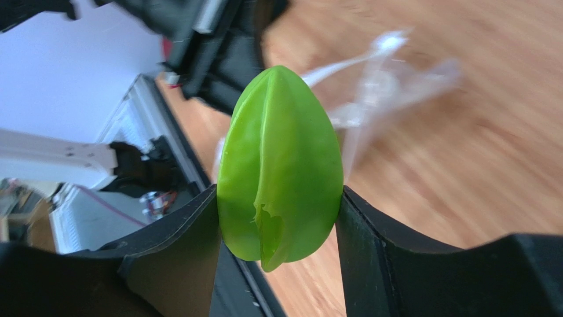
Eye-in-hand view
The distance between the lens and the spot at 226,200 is 12.0 cm.
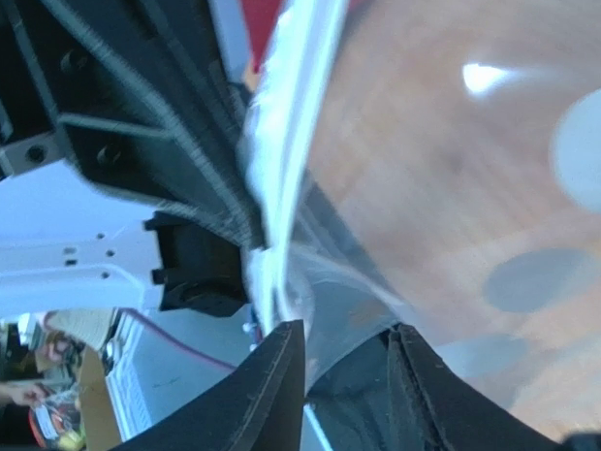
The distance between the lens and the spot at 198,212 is 18.3 cm.
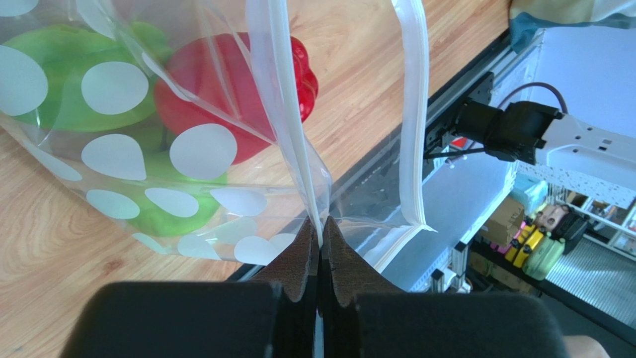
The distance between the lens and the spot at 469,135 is 54.3 cm.
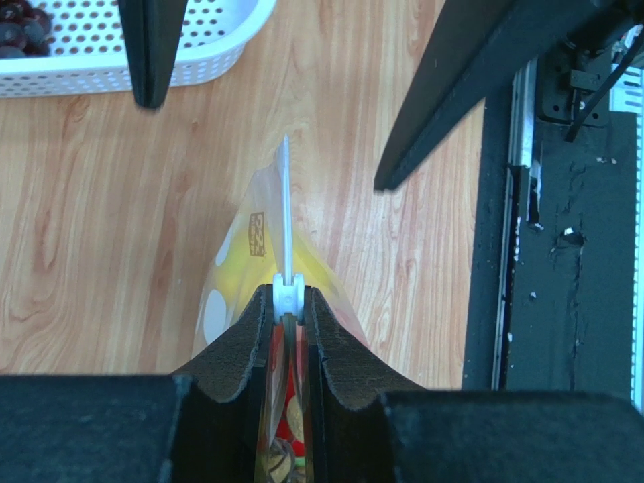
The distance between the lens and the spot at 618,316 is 41.2 cm.
